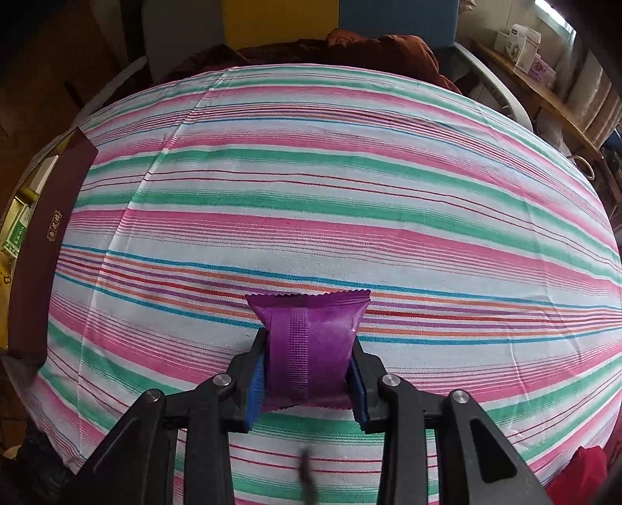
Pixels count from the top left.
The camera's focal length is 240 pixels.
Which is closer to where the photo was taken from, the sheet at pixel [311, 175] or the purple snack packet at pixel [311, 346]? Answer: purple snack packet
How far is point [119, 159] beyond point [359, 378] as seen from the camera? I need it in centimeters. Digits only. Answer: 11.2
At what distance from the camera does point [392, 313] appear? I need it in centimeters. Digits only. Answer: 13.6
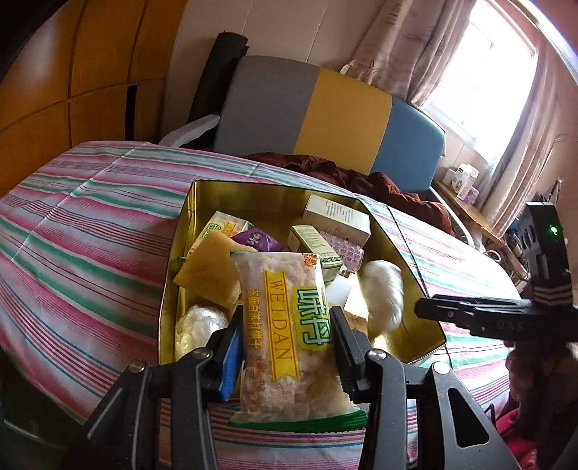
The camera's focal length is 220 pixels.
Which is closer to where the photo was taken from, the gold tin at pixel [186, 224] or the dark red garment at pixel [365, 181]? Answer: gold tin
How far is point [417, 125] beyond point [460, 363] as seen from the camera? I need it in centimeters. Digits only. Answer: 61.4
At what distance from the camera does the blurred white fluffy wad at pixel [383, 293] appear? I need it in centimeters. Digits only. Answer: 21.9
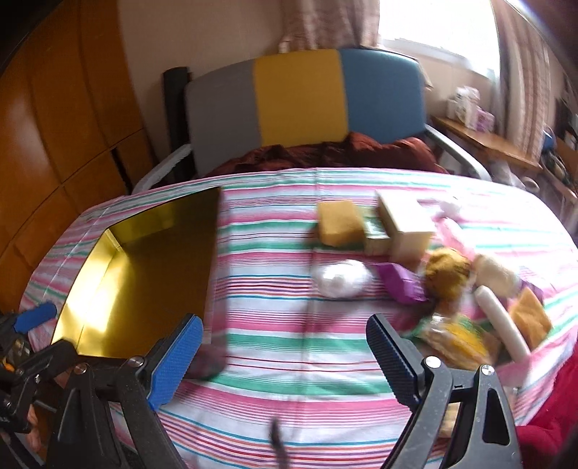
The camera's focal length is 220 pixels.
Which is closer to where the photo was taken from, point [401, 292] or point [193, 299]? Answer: point [401, 292]
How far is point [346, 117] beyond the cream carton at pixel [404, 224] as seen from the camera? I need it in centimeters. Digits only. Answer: 55.0
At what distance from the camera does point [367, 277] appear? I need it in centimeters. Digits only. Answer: 22.6
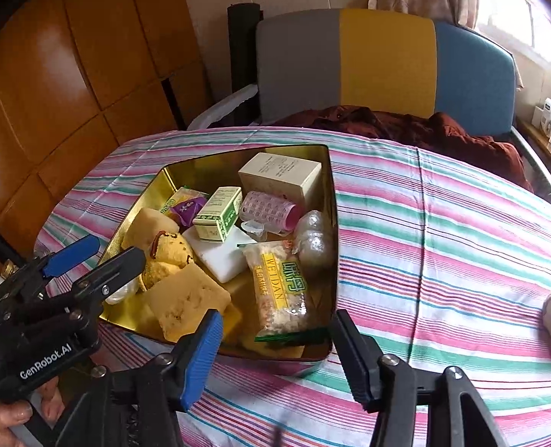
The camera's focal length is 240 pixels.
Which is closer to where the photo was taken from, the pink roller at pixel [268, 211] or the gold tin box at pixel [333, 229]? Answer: gold tin box
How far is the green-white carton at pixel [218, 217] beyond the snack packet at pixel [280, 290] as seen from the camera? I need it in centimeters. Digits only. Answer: 4.6
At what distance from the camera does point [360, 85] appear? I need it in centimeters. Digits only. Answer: 76.0
